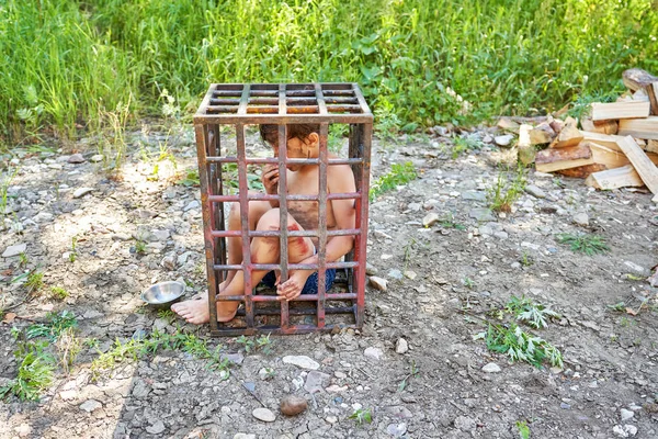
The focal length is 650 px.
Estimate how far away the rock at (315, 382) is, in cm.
236.7
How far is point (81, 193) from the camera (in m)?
3.77
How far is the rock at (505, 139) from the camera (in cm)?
451.6
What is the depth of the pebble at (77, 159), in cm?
419.5
